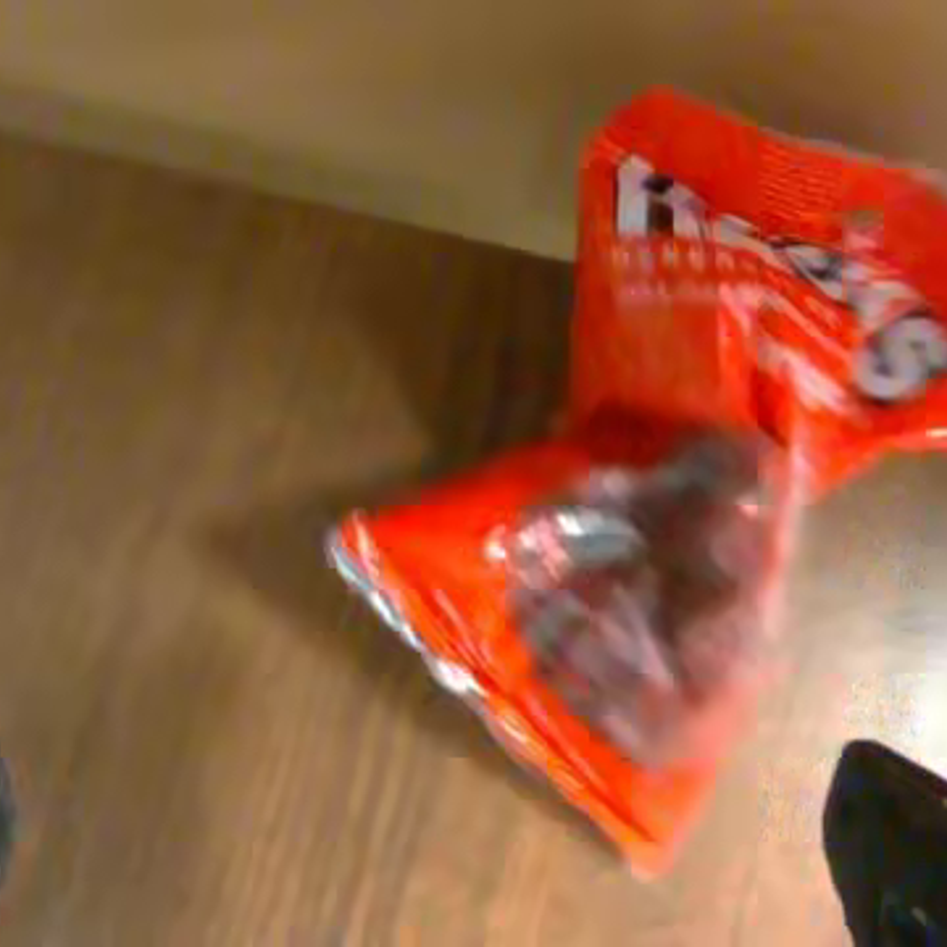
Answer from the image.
<question>is the gripper right of the red packet near [816, 330]
1: Yes
2: No</question>
<answer>2</answer>
<question>how much further forward from the fingertips to the red packet near [816, 330]
1: 9.8 cm
2: 6.2 cm</question>
<answer>1</answer>
